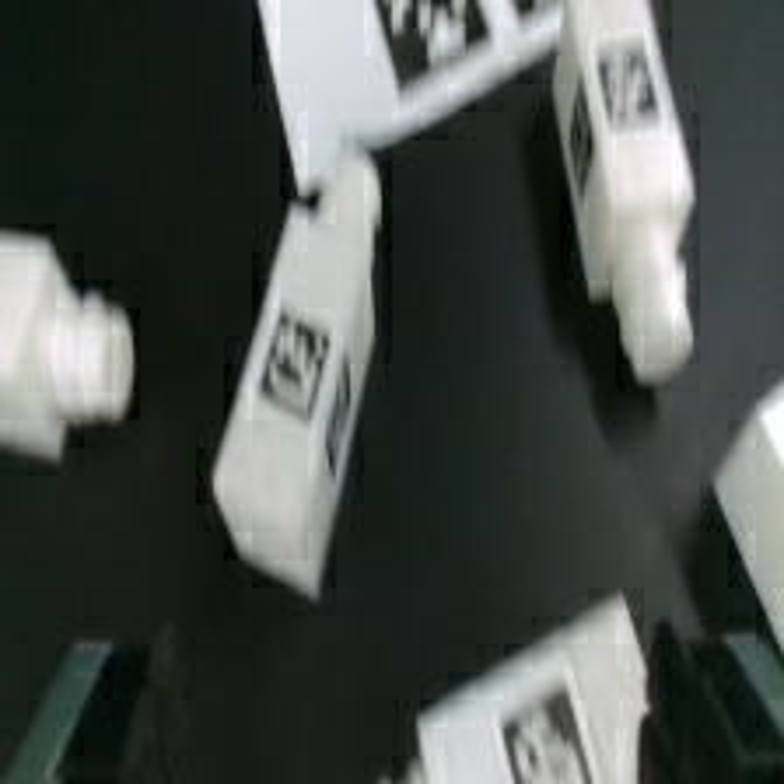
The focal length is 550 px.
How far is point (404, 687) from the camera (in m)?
0.181
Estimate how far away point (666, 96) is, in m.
0.206
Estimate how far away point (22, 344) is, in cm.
18.9
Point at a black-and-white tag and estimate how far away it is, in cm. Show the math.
Location: (299, 355)
Endpoints: (266, 358), (321, 372)
Size in the image = √((321 - 266)² + (372 - 358)²) = 57 px
True size ≈ 1.8 cm
Depth = focal length × true size / size in the image = 550 × 1.8 / 57 = 17.4 cm
